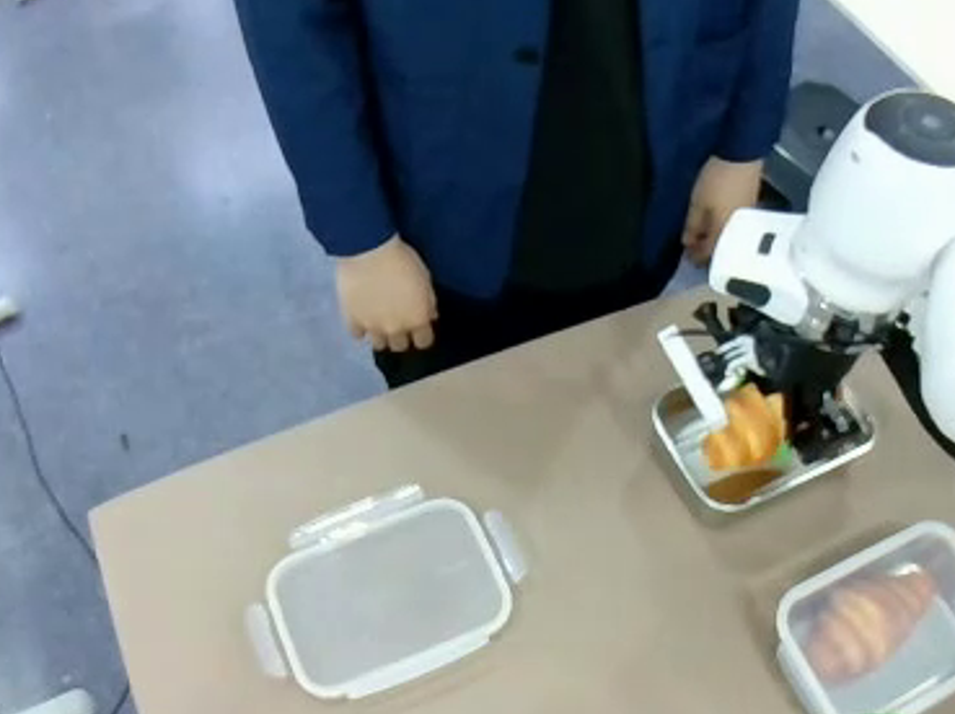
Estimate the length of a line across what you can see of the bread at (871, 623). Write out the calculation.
True size ≈ 7.3 cm
Endpoints: (857, 579), (884, 660)
Size in the image = √((884 - 857)² + (660 - 579)²) = 85 px
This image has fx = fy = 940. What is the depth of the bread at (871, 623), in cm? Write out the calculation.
Distance from the camera = focal length × true size / size in the image = 940 × 7.3 / 85 = 80.7 cm
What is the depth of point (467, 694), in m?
0.726
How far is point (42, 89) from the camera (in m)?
2.256
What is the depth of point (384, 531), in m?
0.776
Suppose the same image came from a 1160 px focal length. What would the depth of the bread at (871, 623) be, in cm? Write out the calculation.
Distance from the camera = focal length × true size / size in the image = 1160 × 7.3 / 85 = 99.6 cm
